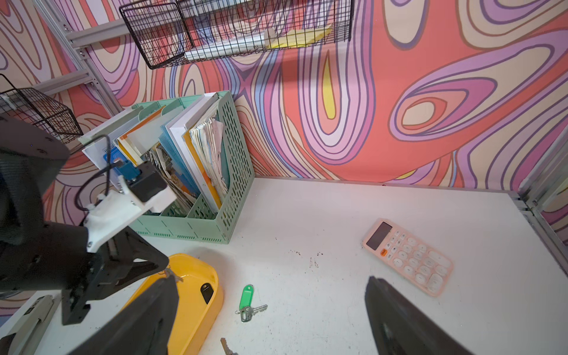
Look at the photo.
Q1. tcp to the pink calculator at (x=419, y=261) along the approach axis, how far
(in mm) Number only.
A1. 217

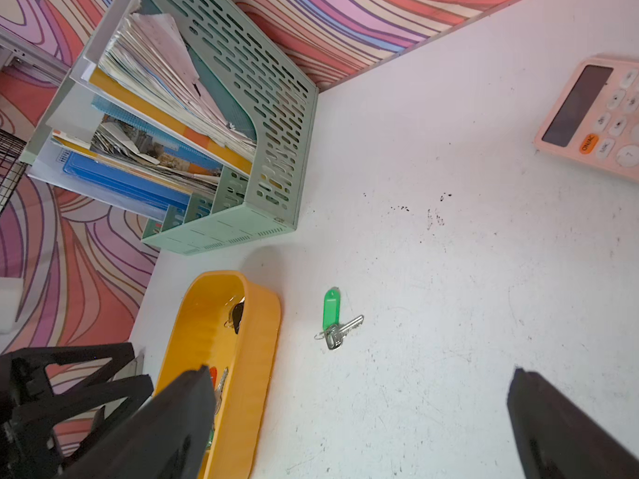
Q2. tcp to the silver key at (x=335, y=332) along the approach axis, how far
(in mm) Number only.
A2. 198

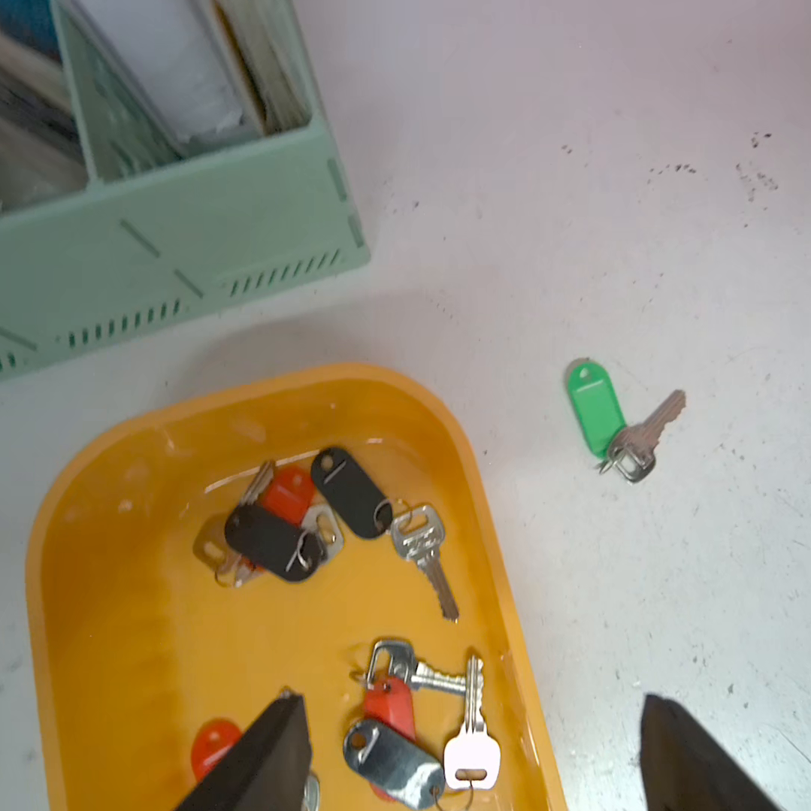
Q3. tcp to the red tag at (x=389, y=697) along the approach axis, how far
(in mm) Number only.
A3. 93

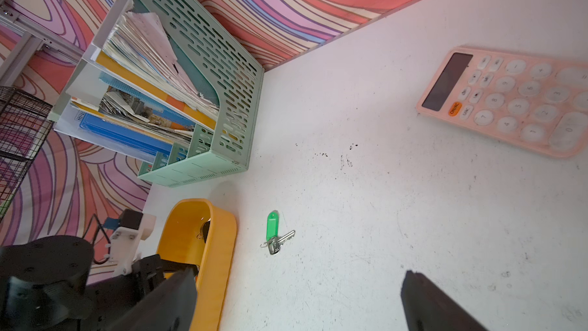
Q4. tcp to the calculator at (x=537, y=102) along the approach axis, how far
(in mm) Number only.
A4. 151

